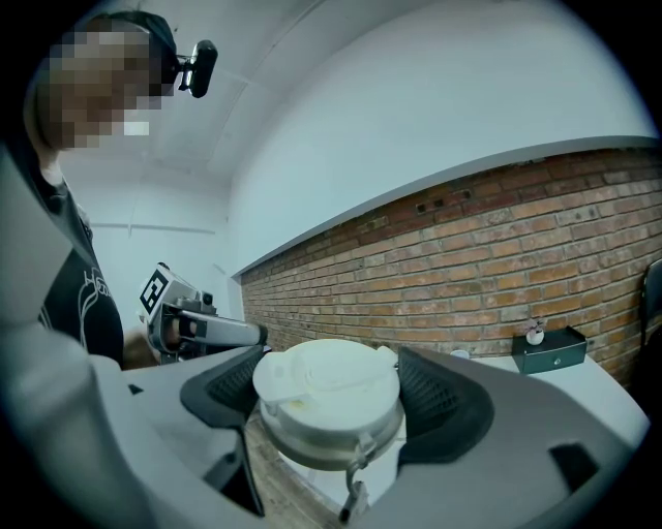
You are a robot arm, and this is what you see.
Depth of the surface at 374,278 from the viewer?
Approximately 712 mm.
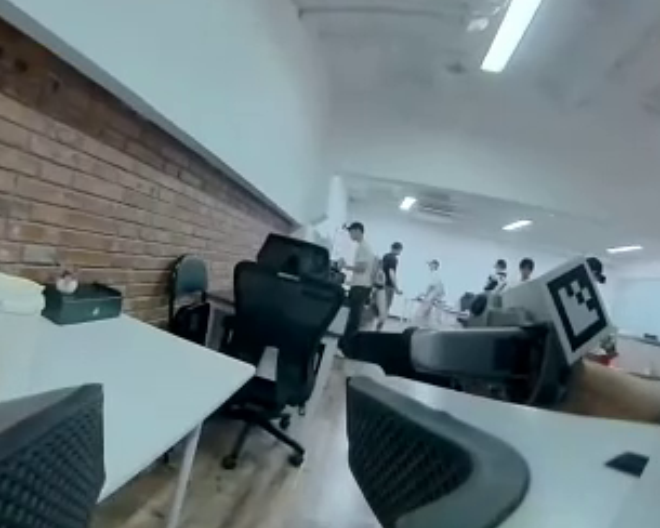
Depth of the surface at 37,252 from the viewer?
Approximately 626 mm.
